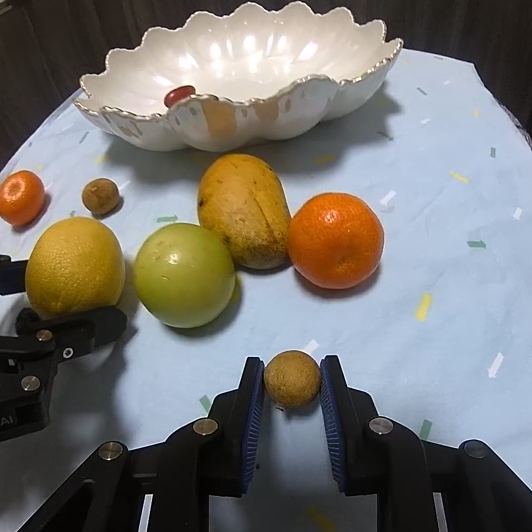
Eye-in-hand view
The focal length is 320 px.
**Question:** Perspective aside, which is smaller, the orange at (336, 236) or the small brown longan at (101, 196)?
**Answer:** The small brown longan

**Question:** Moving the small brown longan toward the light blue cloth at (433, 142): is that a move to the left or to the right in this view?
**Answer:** Right

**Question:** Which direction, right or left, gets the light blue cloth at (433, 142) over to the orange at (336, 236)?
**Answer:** Left

